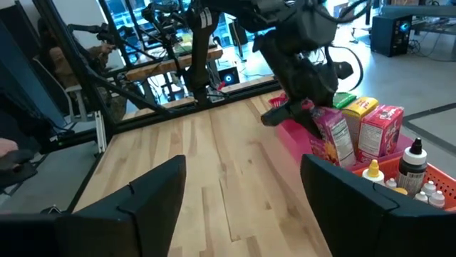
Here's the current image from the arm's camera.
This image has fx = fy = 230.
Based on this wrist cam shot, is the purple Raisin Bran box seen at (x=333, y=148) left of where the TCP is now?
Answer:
No.
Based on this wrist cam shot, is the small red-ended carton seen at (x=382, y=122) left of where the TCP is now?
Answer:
No.
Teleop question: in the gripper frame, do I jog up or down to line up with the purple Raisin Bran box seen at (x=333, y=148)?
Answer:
Down.
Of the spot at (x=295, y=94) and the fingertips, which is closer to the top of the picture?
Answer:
The spot at (x=295, y=94).
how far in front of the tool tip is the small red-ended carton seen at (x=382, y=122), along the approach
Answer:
10.7 in.
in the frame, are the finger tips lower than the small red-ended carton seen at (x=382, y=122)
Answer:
Yes.
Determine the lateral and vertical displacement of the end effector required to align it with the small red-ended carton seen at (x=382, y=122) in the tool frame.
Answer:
Right: 10.0 in, then down: 2.9 in.
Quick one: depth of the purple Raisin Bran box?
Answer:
16.3 in.
